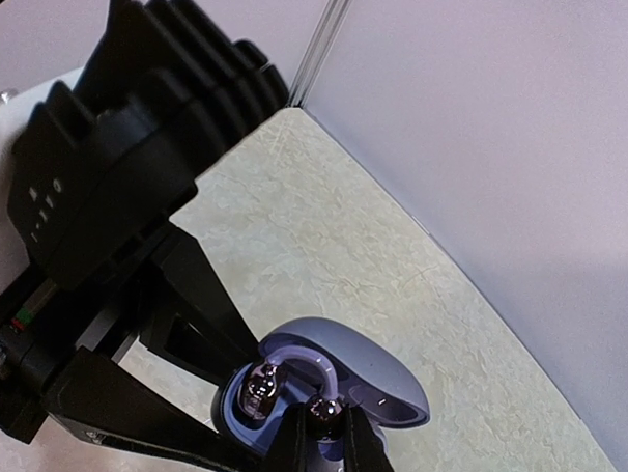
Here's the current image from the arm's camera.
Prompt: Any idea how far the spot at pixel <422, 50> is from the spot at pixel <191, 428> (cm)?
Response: approx. 61.3 cm

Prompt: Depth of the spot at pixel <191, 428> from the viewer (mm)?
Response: approx. 87 mm

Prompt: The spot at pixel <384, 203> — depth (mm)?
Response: approx. 613 mm

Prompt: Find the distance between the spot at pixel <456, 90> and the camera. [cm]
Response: approx. 50.8 cm

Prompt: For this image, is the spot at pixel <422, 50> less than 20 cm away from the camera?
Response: no

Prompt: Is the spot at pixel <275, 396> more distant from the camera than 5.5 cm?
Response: yes

